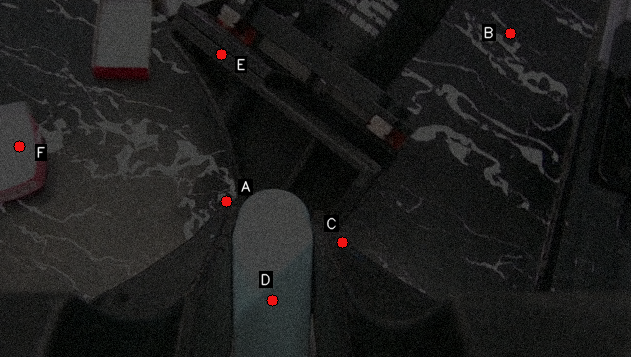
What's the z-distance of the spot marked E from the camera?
6.5 in
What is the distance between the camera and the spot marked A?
10.8 in
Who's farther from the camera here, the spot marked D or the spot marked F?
The spot marked F
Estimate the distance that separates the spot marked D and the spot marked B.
14.9 in
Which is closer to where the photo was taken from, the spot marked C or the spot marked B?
The spot marked C
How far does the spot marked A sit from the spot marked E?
5.0 in
